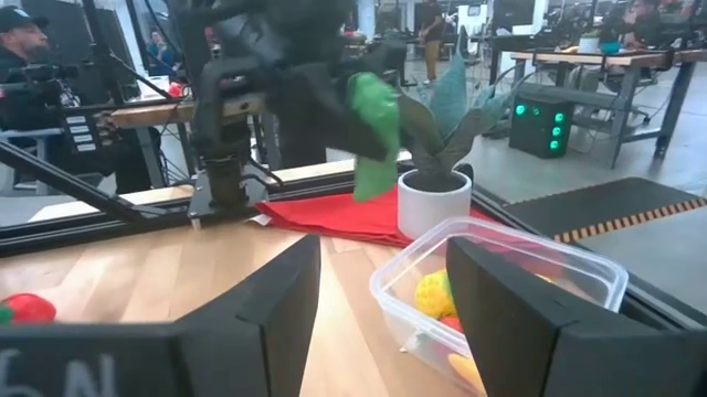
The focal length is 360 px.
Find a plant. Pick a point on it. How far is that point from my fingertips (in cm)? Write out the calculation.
Where the fingertips would meet: pixel (387, 255), depth ≈ 10.9 cm
Plant: pixel (443, 126), depth ≈ 43.1 cm
Forward = object depth − fingertip depth = 43.1 − 10.9 = 32.2 cm
Right of the fingertips ≈ 9.9 cm
Down from the fingertips ≈ -10.1 cm
Distance = √(forward² + right² + down²) = √(32.2² + 9.9² + (-10.1)²) = 35.2 cm
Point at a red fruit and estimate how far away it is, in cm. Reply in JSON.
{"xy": [33, 309], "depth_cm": 35.9}
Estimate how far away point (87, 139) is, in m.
1.657
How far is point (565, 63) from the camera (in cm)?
317.3
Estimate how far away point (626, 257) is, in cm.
178.5
